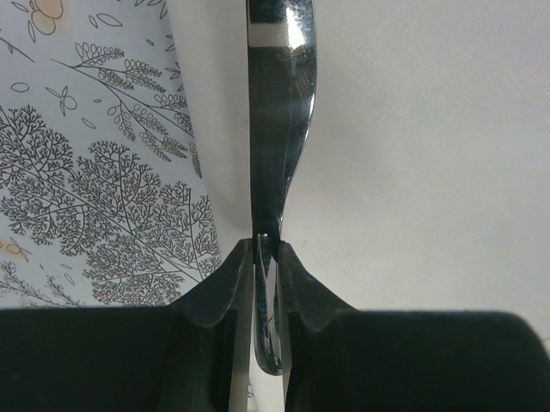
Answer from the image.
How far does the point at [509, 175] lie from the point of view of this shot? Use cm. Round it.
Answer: I'd say 16 centimeters.
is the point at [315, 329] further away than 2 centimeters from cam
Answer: yes
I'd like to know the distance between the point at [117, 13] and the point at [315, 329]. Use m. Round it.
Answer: roughly 0.14 meters
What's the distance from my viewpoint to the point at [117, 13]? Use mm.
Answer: That's 127 millimeters.
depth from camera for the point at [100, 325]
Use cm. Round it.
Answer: 3 centimeters from the camera.
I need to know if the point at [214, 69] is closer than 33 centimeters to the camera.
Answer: yes
